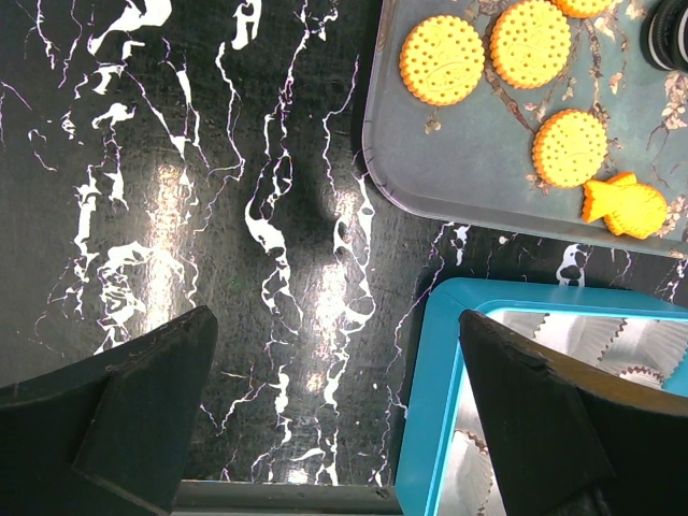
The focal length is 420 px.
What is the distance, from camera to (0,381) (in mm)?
244

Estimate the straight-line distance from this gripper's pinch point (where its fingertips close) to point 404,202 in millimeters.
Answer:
120

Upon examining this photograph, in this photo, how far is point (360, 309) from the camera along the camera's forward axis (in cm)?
27.6

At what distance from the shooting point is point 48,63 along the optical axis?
0.214 meters

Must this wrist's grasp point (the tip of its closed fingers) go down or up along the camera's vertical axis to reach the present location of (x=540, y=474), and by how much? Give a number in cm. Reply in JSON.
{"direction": "down", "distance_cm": 2.7}

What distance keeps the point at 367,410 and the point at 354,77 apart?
8.55 inches

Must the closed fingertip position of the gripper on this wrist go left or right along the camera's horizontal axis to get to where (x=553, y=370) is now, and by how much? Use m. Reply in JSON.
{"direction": "right", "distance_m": 0.047}

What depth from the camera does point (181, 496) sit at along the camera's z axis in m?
0.283

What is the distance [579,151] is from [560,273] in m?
0.087

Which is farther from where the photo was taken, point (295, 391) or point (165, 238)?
point (295, 391)

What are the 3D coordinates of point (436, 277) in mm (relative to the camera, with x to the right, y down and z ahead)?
(61, 11, 281)

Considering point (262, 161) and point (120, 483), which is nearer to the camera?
point (120, 483)

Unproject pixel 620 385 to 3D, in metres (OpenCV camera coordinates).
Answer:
(0.054, 0.024, 0.081)

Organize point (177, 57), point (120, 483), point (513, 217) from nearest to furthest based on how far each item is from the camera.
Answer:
point (120, 483) → point (177, 57) → point (513, 217)

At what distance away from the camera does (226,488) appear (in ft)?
0.944

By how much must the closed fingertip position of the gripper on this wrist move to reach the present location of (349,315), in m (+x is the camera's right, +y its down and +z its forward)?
(0.005, 0.016, 0.126)

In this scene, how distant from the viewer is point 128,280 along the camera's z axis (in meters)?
0.245

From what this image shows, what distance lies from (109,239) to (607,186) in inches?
12.19

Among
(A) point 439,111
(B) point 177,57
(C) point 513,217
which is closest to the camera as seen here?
(B) point 177,57

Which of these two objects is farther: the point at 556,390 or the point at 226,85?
the point at 226,85

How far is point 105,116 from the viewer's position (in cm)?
22.4

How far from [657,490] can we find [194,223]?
0.234m

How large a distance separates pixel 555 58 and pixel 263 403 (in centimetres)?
28.0

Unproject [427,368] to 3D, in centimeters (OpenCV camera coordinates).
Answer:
(5.3, 6.9, 27.1)

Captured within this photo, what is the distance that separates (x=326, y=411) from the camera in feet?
0.944

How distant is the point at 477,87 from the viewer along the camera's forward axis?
0.825 feet

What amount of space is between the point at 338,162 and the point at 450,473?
0.228 metres
